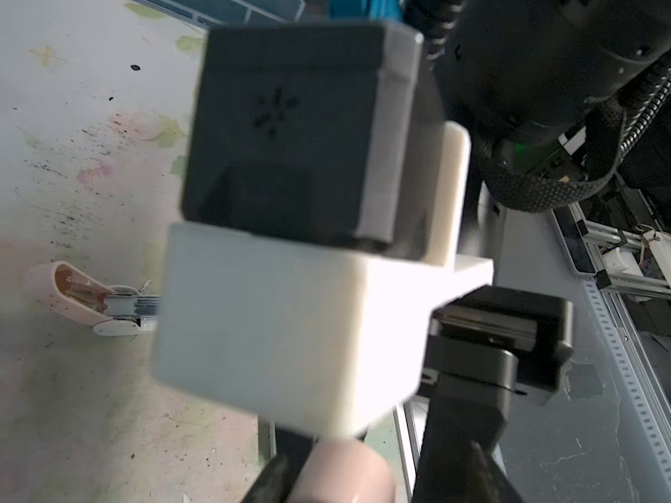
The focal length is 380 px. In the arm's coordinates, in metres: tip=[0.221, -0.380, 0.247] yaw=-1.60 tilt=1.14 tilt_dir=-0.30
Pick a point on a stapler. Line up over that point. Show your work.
Stapler: at (341, 501)
Going straight down, the gripper lands at: (374, 467)
Error right in the image ≈ -0.014 m
Error up in the image ≈ -0.007 m
Image right, in the arm's axes = (cos(yaw), sin(yaw)) = (cos(-1.60), sin(-1.60)) = (-0.029, -1.000)
Image up, in the arm's axes = (-sin(yaw), cos(yaw)) = (1.000, -0.029)
Move = error right × image right + error up × image up = -0.014 × (-0.029, -1.000) + (-0.007) × (1.000, -0.029) = (-0.007, 0.014) m
New position = tip + move = (0.221, -0.380) + (-0.007, 0.014) = (0.214, -0.366) m
Distance to move = √((-0.007)² + 0.014²) = 0.016 m
Lined up before the move (within 0.02 m)? 0.016 < 0.02, so yes
